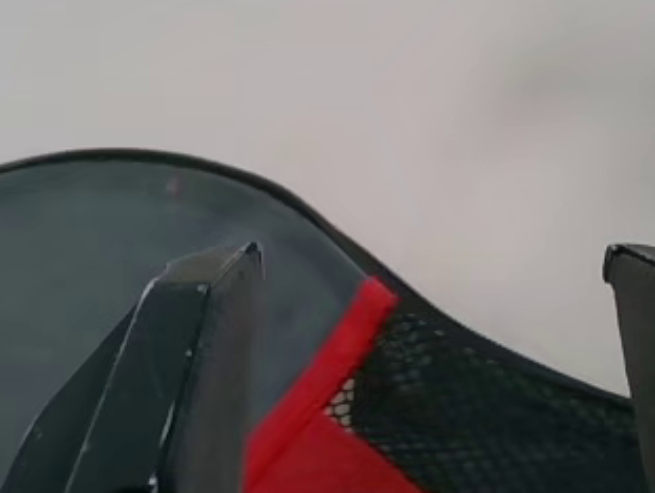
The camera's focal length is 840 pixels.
Q1. Could you estimate how far point (531,477) is from the camera?
A1. About 20.6 cm from the camera.

Q2. Guess how far point (386,352) is from the lens.
A2. I'd estimate 23.5 cm.

Q3. is point (20,169) further away than 20 cm from cam
Write 1 for yes and 0 for no.
A3. 1

Q4. Which is farther out, point (460,355) or point (116,129)?
A4. The more distant is point (116,129).

Q5. How far away does point (418,363) sit from the point where this was shot?
A5. Roughly 23.2 cm.

Q6. Is point (34,443) more than 3 cm from where the picture was taken? Write 1 for yes and 0 for no.
A6. 1

Q7. Please determine how far apart point (418,363) and point (116,129) are.
A7. About 17.9 cm.

